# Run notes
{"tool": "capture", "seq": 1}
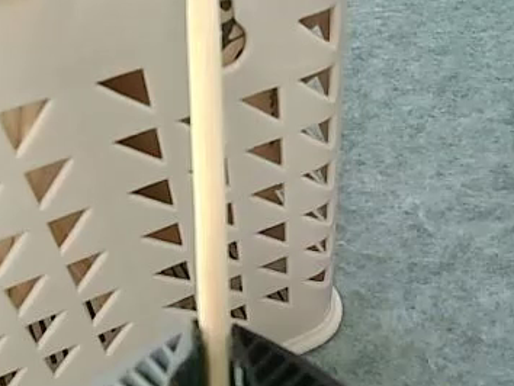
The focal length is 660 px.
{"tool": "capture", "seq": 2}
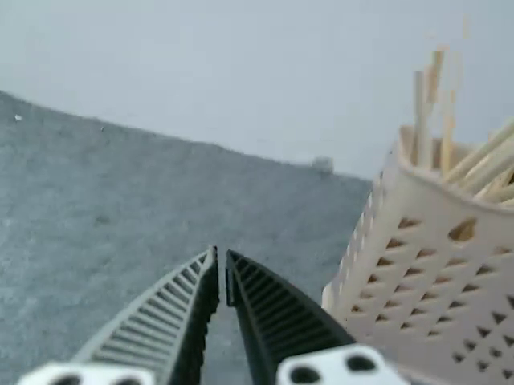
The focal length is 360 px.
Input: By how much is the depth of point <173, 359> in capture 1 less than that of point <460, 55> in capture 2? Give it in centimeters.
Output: 26.7 centimetres
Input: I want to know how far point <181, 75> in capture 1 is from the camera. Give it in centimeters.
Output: 15.5 centimetres
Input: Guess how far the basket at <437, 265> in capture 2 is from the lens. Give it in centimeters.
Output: 20.1 centimetres
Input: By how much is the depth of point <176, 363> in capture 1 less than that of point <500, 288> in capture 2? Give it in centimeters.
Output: 8.8 centimetres
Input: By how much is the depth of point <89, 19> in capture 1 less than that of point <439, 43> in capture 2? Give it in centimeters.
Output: 23.4 centimetres
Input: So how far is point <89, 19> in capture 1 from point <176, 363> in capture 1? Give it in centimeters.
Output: 7.3 centimetres
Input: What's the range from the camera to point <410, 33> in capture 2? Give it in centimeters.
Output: 36.7 centimetres
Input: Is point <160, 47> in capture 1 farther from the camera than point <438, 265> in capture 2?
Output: Nope
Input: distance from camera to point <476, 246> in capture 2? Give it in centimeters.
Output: 18.8 centimetres
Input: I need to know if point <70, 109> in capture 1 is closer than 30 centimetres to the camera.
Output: Yep
